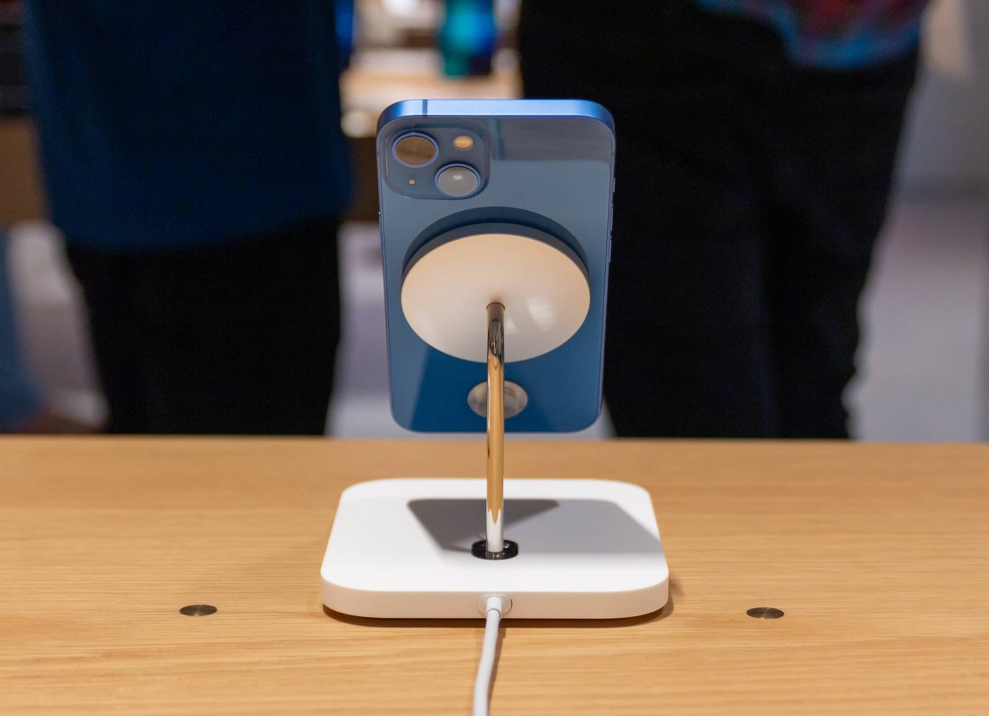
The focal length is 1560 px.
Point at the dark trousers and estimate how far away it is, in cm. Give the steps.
Location: (218, 333)
Edge pixels: (93, 343), (338, 323)
Span in pixels = √((338 - 93)² + (343 - 323)²) = 246 px
Physical span ≈ 36.0 cm
Depth = focal length × physical span / span in pixels = 1560 × 36.0 / 246 = 228.3 cm
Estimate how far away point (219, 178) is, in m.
2.188
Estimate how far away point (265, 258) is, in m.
2.264
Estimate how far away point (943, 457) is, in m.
1.576
